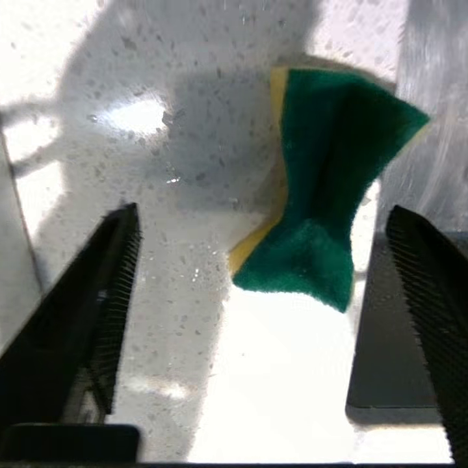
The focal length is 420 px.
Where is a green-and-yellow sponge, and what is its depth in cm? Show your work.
Position in the image: (326, 188)
Edges: (297, 292), (363, 77)
Apparent size = √((363 - 297)² + (292 - 77)²) = 225 px
True size ≈ 9.3 cm
Distance from the camera = focal length × true size / apparent size = 420 × 9.3 / 225 = 17.4 cm
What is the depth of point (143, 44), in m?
0.155
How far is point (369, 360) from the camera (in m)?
0.293
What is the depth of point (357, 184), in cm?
15.5
